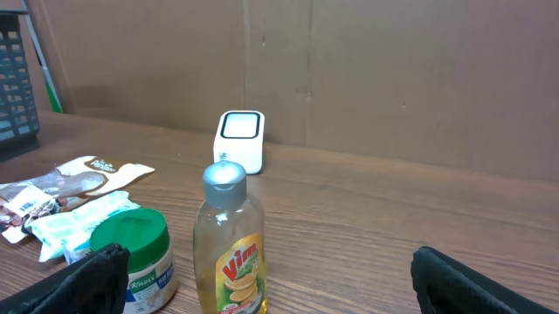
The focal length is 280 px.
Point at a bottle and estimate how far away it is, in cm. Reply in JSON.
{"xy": [230, 266], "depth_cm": 21.3}
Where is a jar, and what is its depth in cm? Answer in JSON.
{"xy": [134, 229], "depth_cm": 26.2}
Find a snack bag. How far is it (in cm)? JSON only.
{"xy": [41, 196], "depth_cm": 39.2}
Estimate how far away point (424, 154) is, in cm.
57.6
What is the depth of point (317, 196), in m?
0.466
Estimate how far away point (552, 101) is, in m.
0.469
